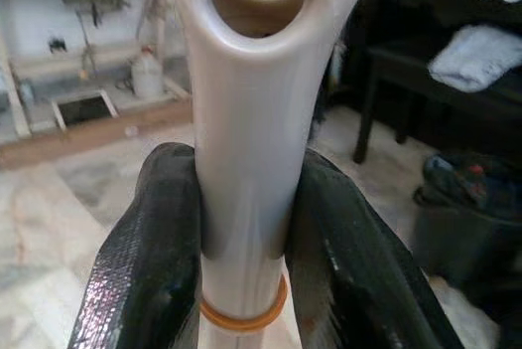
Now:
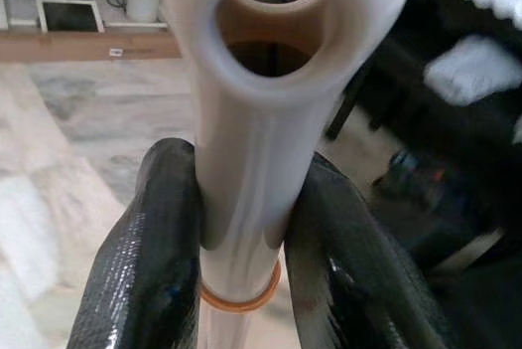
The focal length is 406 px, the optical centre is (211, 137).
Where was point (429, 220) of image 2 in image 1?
[481, 216]
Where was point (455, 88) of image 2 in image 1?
[466, 76]
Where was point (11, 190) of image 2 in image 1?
[54, 284]
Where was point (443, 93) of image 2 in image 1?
[455, 84]
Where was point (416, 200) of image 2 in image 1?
[461, 199]
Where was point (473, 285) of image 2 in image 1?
out of view
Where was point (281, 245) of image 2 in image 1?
on the gripper
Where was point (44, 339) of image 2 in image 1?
out of view
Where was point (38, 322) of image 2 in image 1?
out of view
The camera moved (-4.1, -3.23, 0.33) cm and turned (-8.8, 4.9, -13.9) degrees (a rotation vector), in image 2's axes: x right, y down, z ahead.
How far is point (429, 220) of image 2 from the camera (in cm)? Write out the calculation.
Match in image 1: (481, 216)
Lens distortion: small
With the camera's turn undone = (481, 216) rotated by (8.8, -4.9, 13.9) degrees = (410, 204)
Disparity in x = 410 - 429 = -19 px
Pixels from centre = 410 - 211 = 199 px
Depth = (focal length * move right - pixels from centre * move ahead) / disparity = (406 * (-4.1) - 199 * 0.33) / (-19) = (-1664.6 - 65.67) / (-19) = -1730.27 / (-19) = 91.1 cm
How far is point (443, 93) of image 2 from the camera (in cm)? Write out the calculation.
Match in image 1: (455, 84)
Lens distortion: small
With the camera's turn undone = (455, 84) rotated by (8.8, -4.9, 13.9) degrees = (427, 79)
Disparity in x = 427 - 443 = -16 px
Pixels from centre = 427 - 211 = 216 px
Depth = (focal length * move right - pixels from centre * move ahead) / disparity = (406 * (-4.1) - 216 * 0.33) / (-16) = (-1664.6 - 71.28) / (-16) = -1735.88 / (-16) = 108.5 cm
